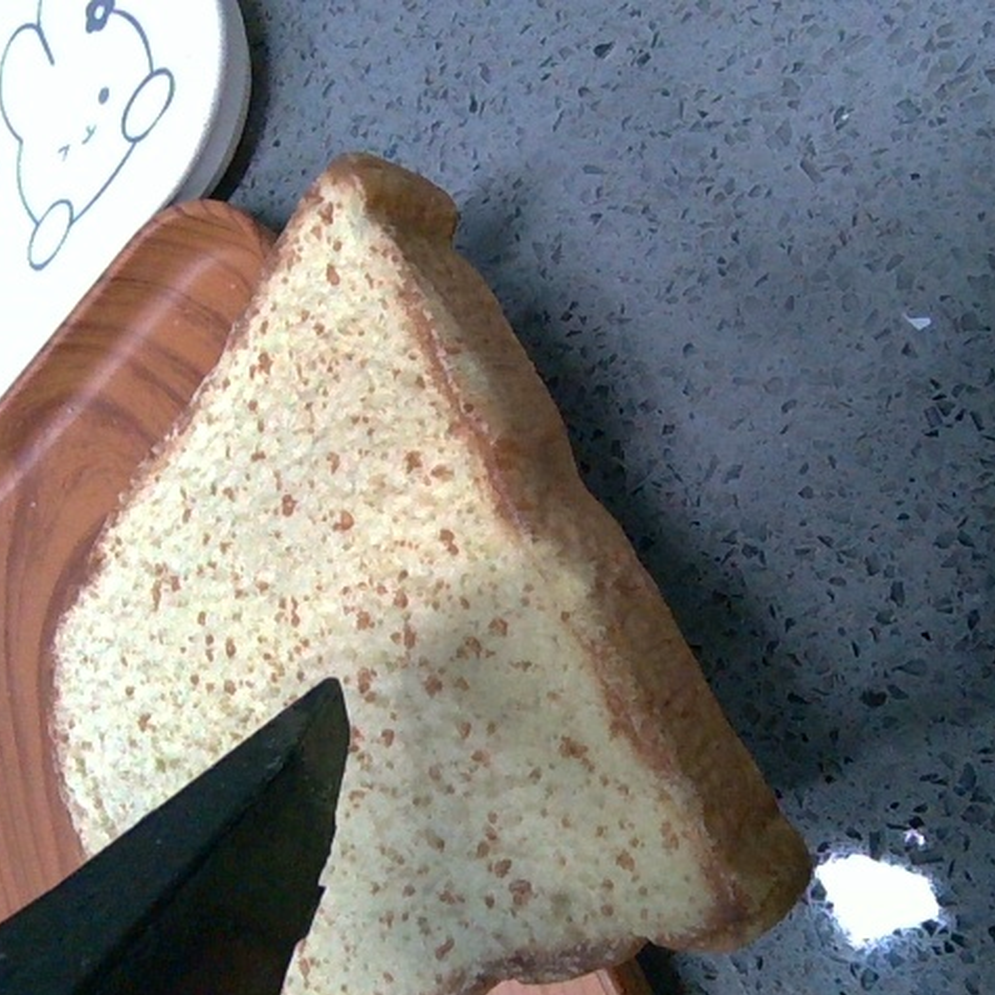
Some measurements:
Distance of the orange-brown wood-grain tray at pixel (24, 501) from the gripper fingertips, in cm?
approximately 19.6 cm

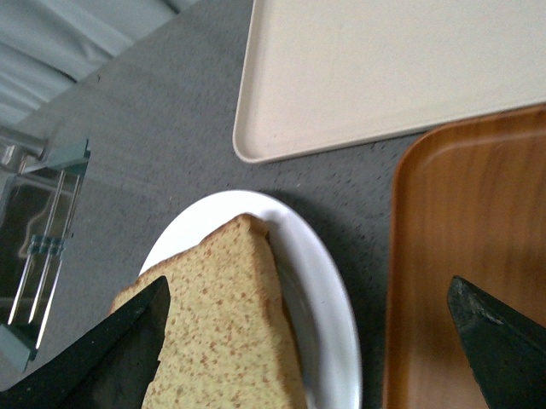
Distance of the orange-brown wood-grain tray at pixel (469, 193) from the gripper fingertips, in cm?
approximately 11.8 cm

